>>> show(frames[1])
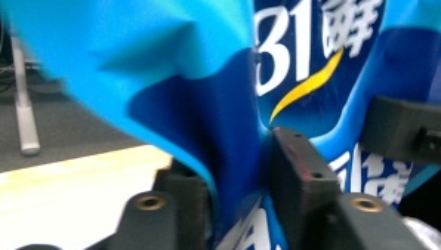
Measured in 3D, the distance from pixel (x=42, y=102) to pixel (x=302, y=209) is 1820 mm.
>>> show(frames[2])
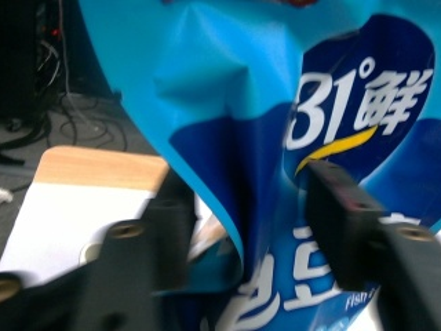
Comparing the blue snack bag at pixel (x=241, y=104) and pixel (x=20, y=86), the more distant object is pixel (x=20, y=86).
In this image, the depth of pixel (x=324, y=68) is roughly 92 mm.
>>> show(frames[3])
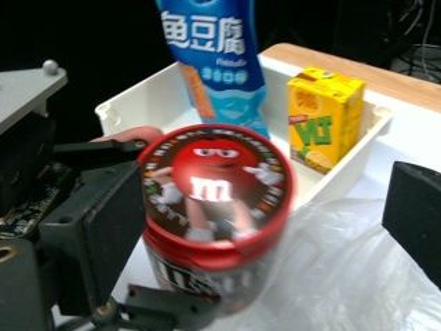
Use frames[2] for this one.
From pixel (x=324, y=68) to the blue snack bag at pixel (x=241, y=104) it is 40 mm.
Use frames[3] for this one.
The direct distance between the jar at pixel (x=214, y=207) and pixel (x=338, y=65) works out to 493 mm.
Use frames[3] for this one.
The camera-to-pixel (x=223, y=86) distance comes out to 347 mm.
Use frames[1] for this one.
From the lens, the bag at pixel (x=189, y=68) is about 86 mm away.
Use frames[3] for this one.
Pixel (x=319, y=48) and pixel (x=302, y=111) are 1380 mm apart.
